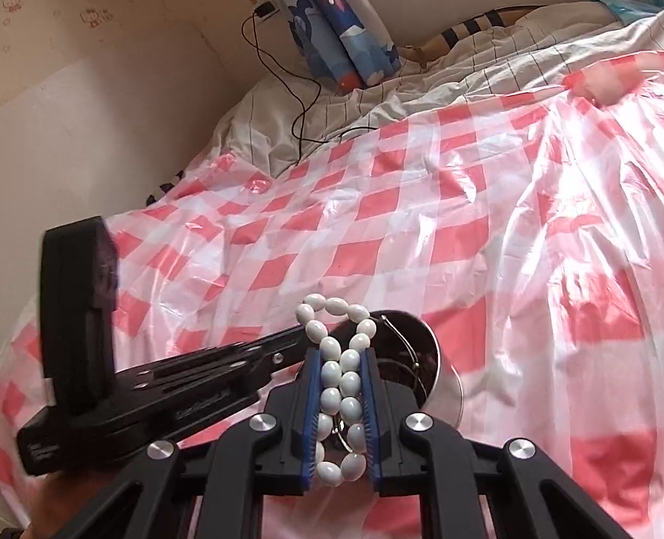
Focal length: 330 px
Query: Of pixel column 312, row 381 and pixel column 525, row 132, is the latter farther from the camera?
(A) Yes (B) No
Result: (A) Yes
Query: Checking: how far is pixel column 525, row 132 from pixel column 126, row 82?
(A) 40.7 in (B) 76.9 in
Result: (A) 40.7 in
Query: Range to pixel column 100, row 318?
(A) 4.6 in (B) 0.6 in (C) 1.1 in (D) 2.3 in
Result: (A) 4.6 in
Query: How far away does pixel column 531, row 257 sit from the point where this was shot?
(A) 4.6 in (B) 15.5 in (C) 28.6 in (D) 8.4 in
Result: (D) 8.4 in
